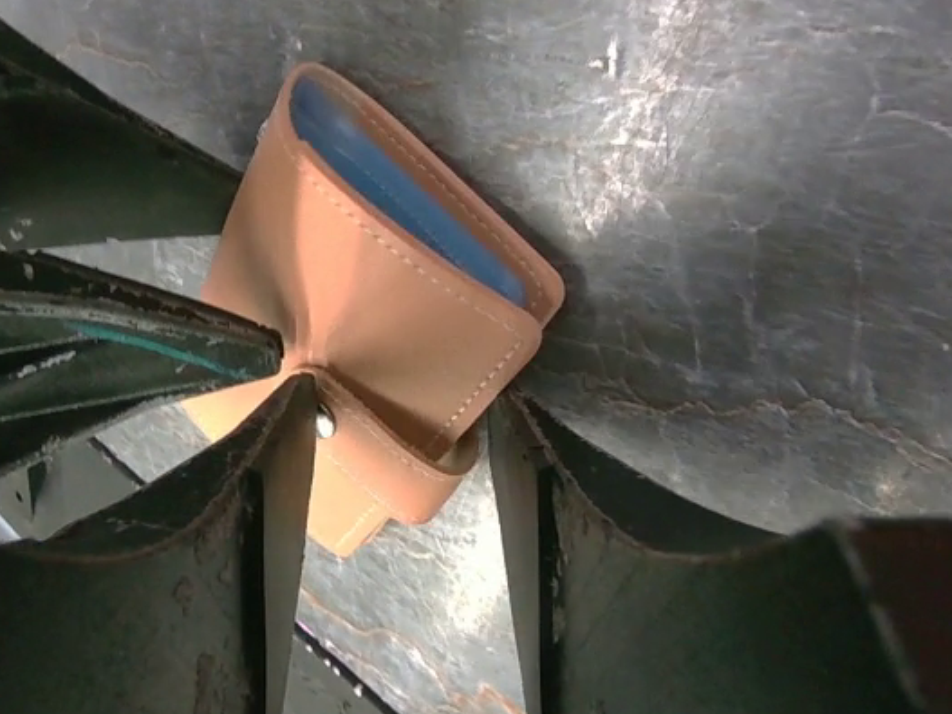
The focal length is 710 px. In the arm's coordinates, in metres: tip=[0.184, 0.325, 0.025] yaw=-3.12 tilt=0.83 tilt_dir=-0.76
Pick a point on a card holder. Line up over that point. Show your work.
Card holder: pixel (400, 290)
Where the gripper would land: (400, 393)
Offset right in the picture ≈ 0.005 m
Offset up in the picture ≈ 0.025 m
Picture right, in the arm's axes = (cos(yaw), sin(yaw)) = (cos(-3.12), sin(-3.12)) = (-1.000, -0.022)
Picture up, in the arm's axes = (-sin(yaw), cos(yaw)) = (0.022, -1.000)
Move = offset right × picture right + offset up × picture up = 0.005 × (-1.000, -0.022) + 0.025 × (0.022, -1.000) = (-0.004, -0.025) m
Goal = tip + move = (0.184, 0.325) + (-0.004, -0.025) = (0.180, 0.300) m
Length of the move = √((-0.004)² + (-0.025)²) = 0.025 m
Lined up before the move (within 0.02 m)? 0.025 ≥ 0.02, so no
